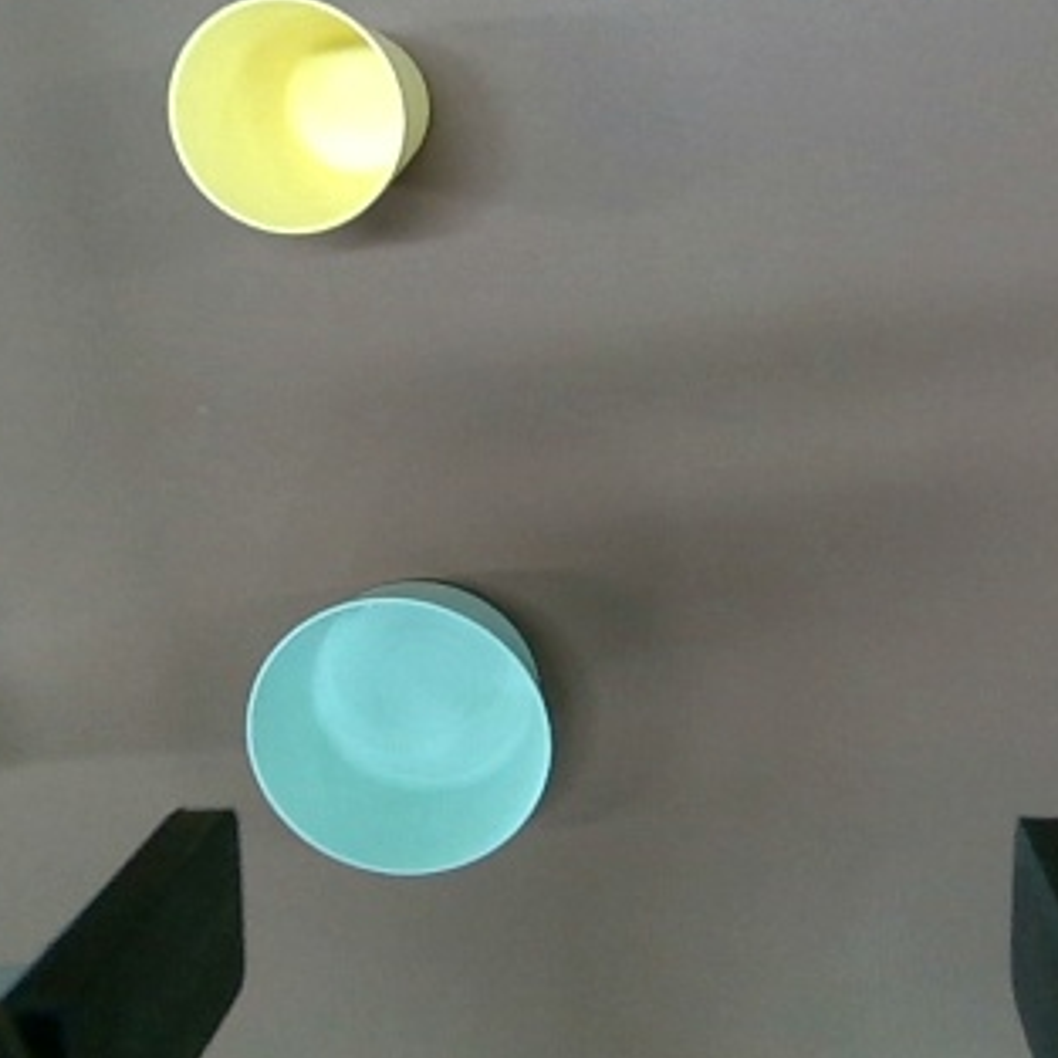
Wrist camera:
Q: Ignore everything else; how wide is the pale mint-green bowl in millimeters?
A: 117 mm.
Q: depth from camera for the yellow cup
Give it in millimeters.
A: 481 mm.
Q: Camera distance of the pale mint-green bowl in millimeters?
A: 562 mm.
